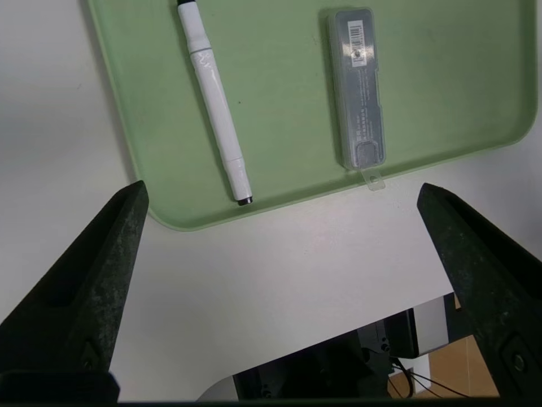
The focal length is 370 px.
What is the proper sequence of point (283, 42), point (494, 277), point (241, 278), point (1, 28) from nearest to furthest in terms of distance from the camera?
point (494, 277), point (1, 28), point (283, 42), point (241, 278)

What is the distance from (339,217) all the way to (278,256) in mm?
64

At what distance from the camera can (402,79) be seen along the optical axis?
12.76 inches

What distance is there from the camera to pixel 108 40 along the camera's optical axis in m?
0.246

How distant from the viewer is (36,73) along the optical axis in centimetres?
23.9

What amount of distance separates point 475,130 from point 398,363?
0.362 meters

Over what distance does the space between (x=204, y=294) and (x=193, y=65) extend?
18.0 centimetres

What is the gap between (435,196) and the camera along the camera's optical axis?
4.51 inches

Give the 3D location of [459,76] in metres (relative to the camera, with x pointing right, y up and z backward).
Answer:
(0.174, 0.118, -0.343)

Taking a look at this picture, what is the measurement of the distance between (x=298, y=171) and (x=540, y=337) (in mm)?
240

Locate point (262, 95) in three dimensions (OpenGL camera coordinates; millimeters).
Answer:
(-7, 84, -286)

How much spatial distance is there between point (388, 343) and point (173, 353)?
1.108 ft

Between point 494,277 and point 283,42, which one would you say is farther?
point 283,42

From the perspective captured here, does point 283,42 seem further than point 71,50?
Yes

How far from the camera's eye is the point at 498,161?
0.376m

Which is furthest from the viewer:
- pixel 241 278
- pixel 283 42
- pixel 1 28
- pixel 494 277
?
pixel 241 278

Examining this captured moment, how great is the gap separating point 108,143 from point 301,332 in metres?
0.232

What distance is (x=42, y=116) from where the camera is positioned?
0.244 metres

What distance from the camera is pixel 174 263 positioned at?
288 millimetres

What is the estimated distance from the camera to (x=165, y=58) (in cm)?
26.0

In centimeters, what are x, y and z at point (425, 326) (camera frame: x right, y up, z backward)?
(21.3, -17.0, -50.8)

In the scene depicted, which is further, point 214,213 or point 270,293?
point 270,293

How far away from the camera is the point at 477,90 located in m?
0.352
